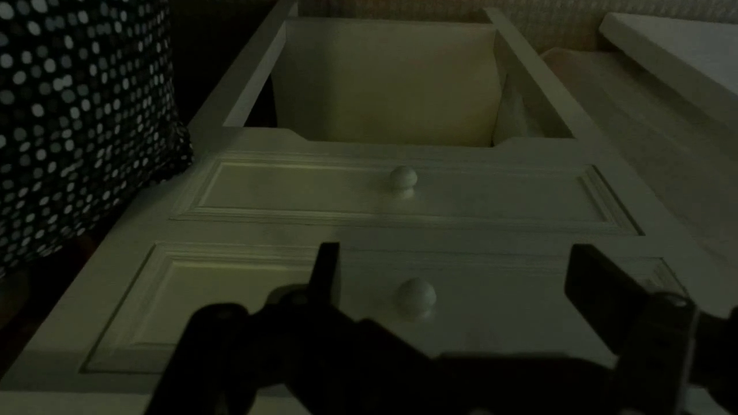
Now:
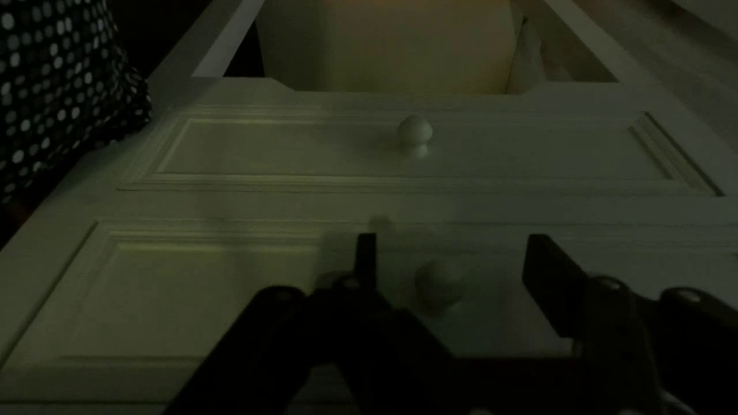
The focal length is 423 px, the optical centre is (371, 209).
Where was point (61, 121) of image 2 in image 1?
[135, 169]
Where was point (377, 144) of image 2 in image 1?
[373, 187]
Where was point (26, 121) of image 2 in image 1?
[116, 170]
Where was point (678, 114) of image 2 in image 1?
[619, 167]
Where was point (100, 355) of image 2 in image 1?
[165, 343]
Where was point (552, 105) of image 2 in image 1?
[517, 157]
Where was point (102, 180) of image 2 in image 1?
[157, 212]
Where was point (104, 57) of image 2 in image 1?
[167, 120]
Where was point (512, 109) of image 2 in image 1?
[484, 159]
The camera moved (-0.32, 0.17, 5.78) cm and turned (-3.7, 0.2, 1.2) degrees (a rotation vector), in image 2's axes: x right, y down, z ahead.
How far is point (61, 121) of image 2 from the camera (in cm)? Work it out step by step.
In image 1: (135, 169)
Lens distortion: small
Corrected for the turn = (135, 169) rotated by (3.7, -0.2, -1.2) degrees = (130, 146)
Disparity in x = 130 - 61 = 69 px
Pixels from centre = 130 - 371 = -241 px
Depth = (focal length * move right - pixels from centre * move ahead) / disparity = (423 * (-0.32) - (-241) * 5.78) / 69 = (-135.36 - (-1392.98)) / 69 = 1257.62 / 69 = 18.2 cm
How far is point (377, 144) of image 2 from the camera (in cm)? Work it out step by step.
In image 1: (373, 187)
Lens distortion: small
Corrected for the turn = (373, 187) rotated by (3.7, -0.2, -1.2) degrees = (371, 159)
Disparity in y = 159 - 144 = 15 px
Pixels from centre = 159 - 209 = -50 px
Depth = (focal length * move down - pixels from centre * move ahead) / disparity = (423 * 0.17 - (-50) * 5.78) / 15 = (71.91 - (-289)) / 15 = 360.91 / 15 = 24.1 cm
